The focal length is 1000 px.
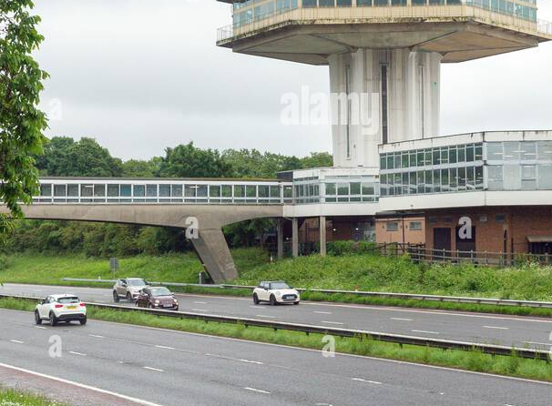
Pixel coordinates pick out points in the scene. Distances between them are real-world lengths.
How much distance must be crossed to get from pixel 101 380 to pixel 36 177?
1072 centimetres

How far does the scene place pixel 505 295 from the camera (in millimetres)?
51521

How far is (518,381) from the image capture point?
27024 mm

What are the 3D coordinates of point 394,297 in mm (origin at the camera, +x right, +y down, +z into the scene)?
(6663, 5261, 55963)

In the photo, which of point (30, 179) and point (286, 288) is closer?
point (30, 179)

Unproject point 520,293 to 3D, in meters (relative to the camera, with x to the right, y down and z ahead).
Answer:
(12.56, 4.65, 51.01)

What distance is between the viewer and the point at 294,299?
191 feet

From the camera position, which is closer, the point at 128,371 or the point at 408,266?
the point at 128,371

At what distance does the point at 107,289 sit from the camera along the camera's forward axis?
80592mm

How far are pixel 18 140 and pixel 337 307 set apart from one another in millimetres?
38525

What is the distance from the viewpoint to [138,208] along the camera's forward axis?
74.6m

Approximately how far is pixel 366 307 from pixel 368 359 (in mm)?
22645

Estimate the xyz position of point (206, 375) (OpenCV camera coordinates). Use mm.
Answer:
(-2034, 5071, 29914)

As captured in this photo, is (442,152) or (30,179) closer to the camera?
(30,179)

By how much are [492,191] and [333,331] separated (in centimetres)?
3030

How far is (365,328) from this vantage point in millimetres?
41860

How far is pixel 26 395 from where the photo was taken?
24.3m

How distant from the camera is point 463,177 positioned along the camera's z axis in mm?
68585

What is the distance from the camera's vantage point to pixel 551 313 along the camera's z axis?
45.3 metres

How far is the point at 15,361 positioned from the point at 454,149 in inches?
1652

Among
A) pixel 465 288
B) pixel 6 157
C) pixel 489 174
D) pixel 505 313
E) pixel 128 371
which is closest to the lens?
pixel 6 157

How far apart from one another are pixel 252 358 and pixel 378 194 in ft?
152

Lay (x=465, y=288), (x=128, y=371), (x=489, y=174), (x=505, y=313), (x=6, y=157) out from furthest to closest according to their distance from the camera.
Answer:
(x=489, y=174), (x=465, y=288), (x=505, y=313), (x=128, y=371), (x=6, y=157)
